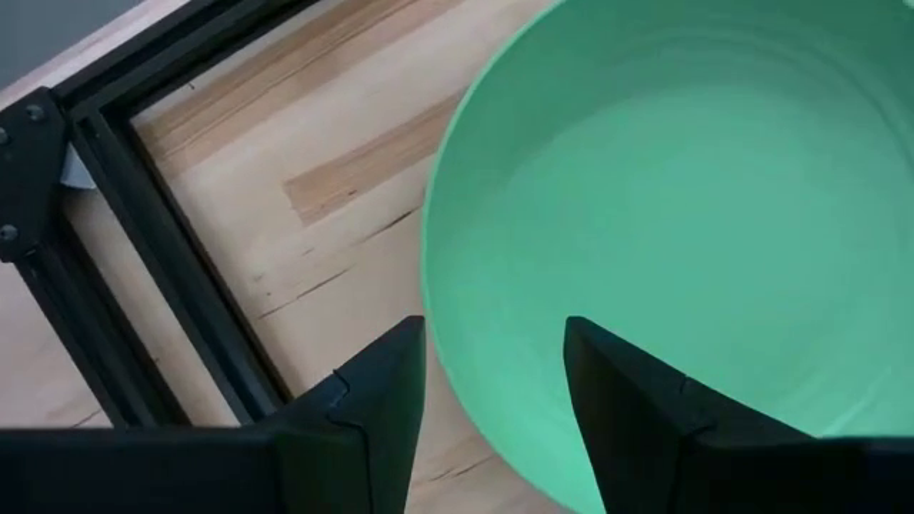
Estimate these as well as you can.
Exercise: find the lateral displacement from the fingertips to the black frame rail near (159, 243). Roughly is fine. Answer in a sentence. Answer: Relative to the jaws, the side-to-side position of the black frame rail near (159, 243) is 16 centimeters to the left.
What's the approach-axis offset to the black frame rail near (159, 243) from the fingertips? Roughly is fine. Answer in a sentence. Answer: The remaining forward travel before the fingers are even with the black frame rail near (159, 243) is 12 centimeters.
